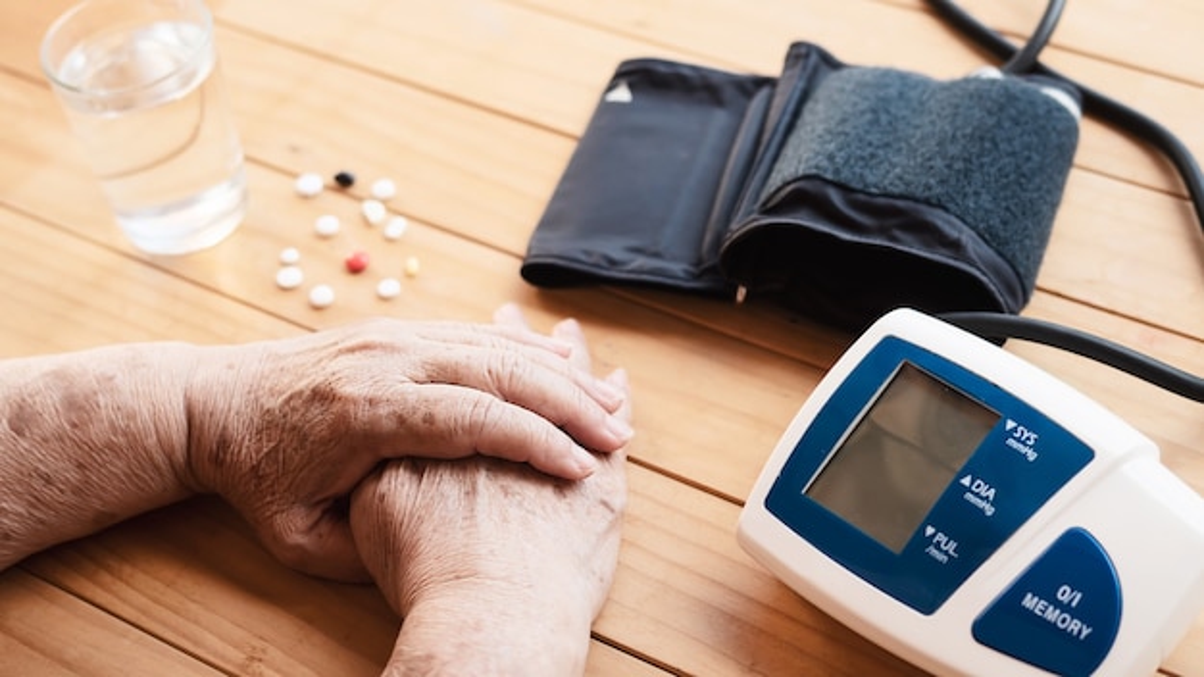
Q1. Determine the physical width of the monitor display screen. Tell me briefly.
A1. Approximately 3.8 centimeters.

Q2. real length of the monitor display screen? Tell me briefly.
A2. I make the monitor display screen about 5.9 centimeters.

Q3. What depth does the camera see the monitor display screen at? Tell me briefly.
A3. I'd estimate 64.1 centimeters.

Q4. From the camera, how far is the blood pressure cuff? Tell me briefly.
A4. 73.7 centimeters, roughly.

